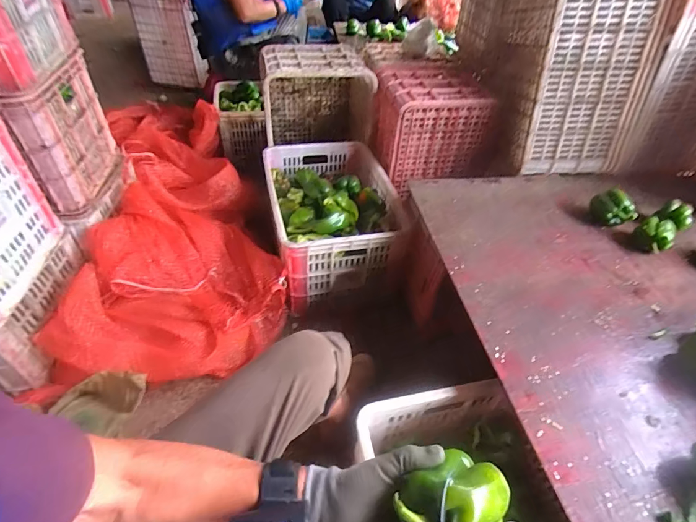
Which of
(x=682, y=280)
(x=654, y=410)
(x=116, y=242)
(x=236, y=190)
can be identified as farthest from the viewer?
(x=236, y=190)

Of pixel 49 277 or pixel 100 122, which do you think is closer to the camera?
pixel 49 277

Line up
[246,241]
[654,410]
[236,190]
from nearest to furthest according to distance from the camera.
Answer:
[654,410] < [246,241] < [236,190]

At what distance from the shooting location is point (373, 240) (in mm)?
981

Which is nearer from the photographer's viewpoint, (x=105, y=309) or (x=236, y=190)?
(x=105, y=309)

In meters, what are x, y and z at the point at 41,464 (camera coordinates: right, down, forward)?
(-0.201, 0.134, 0.249)

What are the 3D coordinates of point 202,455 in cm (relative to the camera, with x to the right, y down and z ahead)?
(-14.5, 19.4, 37.8)

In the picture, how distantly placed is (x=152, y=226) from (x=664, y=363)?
116.5cm

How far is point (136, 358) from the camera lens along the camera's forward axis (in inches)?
34.03

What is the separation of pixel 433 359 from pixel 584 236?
547 mm

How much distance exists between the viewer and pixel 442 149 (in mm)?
1214

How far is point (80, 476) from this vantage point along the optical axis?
0.269 metres

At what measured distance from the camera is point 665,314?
2.453 feet

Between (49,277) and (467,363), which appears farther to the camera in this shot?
(467,363)

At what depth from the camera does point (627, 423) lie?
22.97 inches

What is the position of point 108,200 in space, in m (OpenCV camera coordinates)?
(-0.696, -0.177, 1.104)

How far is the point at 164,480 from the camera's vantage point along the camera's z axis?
1.157 feet

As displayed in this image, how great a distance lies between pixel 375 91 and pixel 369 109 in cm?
10.0

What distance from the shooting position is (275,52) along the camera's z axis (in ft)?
4.498

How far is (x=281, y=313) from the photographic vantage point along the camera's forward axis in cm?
109.6

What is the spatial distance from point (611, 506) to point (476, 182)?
78.3 cm

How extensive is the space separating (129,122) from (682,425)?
7.739ft

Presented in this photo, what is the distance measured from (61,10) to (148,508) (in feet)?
4.108
